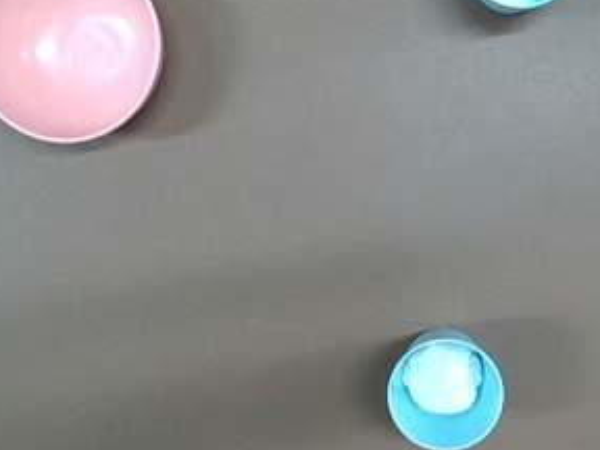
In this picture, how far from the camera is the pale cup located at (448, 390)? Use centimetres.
57.3
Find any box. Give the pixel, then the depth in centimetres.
no box in view
